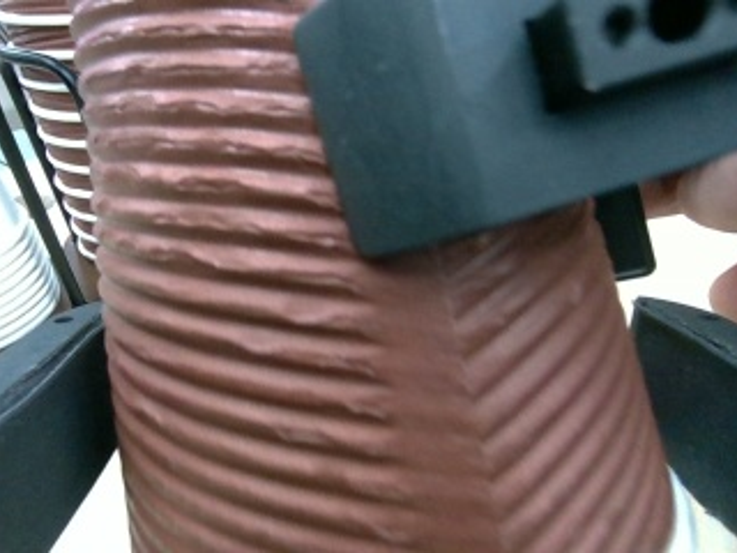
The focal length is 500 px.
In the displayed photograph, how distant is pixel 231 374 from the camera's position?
54 mm

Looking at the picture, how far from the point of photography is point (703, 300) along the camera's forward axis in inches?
11.10

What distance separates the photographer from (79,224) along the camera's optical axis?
27.0 cm

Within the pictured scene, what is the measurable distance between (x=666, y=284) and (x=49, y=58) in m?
0.334

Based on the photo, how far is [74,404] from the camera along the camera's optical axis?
76 millimetres

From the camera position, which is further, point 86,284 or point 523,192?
point 86,284

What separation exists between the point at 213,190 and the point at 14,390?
0.045 m

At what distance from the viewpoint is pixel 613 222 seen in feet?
0.378

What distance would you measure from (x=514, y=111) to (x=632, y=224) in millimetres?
92

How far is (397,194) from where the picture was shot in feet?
0.129

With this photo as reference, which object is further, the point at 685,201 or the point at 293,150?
the point at 685,201

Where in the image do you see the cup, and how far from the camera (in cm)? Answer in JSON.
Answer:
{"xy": [332, 346], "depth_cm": 5.0}

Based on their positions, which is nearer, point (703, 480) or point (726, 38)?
point (726, 38)

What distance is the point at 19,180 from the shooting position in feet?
0.676

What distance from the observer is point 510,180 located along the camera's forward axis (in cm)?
3.6

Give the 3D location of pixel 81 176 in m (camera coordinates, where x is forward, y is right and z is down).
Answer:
(0.246, -0.147, -0.051)

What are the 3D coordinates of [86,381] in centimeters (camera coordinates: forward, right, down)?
(7.9, -4.6, 1.7)

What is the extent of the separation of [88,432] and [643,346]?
0.309 ft
